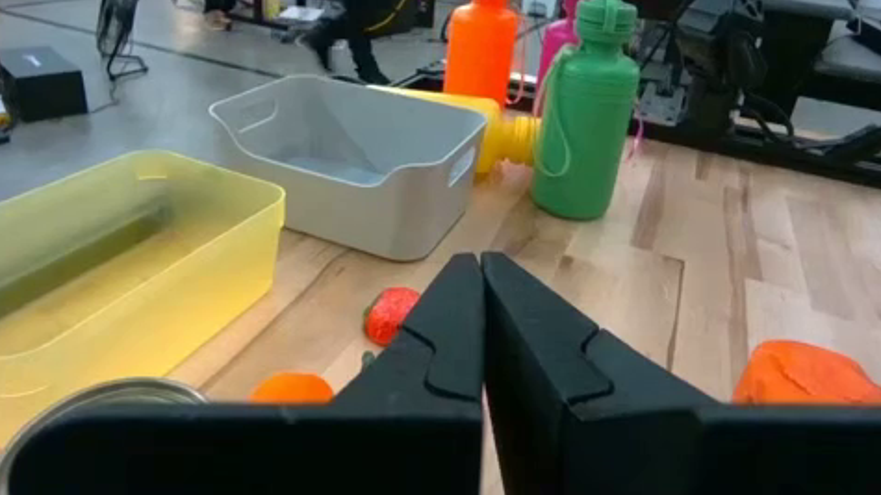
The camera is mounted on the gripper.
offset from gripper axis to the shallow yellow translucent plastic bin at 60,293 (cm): 23 left and 14 down
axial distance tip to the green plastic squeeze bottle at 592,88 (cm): 37
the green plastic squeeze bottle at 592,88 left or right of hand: right
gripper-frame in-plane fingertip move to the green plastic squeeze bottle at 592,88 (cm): 12 right and 4 down
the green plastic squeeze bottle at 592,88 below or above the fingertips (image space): above
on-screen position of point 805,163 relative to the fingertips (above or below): above
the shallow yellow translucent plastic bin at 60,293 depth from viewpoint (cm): 36
